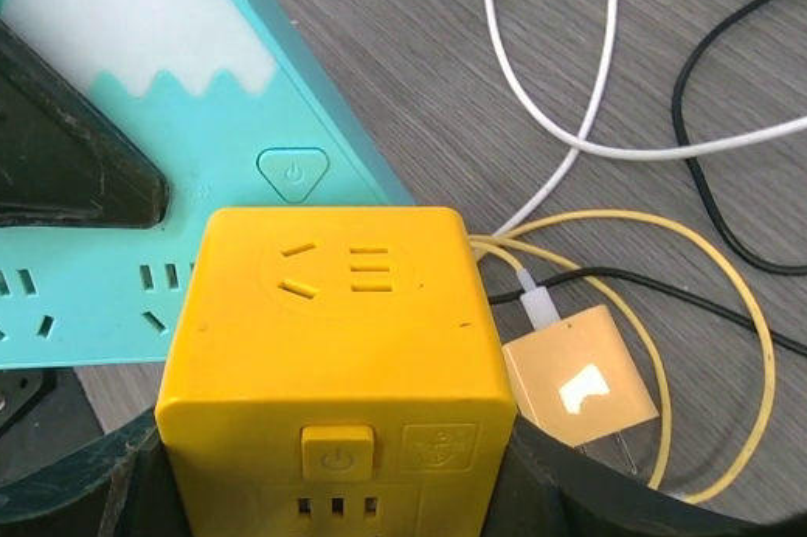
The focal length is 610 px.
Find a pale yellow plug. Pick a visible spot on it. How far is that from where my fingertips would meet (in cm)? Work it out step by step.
Where the fingertips would meet: pixel (341, 401), depth ≈ 14.9 cm
Pale yellow plug: pixel (579, 390), depth ≈ 20.4 cm
Ahead = object depth − fingertip depth = 20.4 − 14.9 = 5.5 cm
Right of the fingertips ≈ 7.9 cm
Down from the fingertips ≈ 0.3 cm
Distance = √(ahead² + right² + down²) = √(5.5² + 7.9² + 0.3²) = 9.6 cm
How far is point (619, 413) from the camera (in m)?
0.199
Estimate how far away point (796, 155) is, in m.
0.219
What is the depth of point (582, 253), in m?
0.242
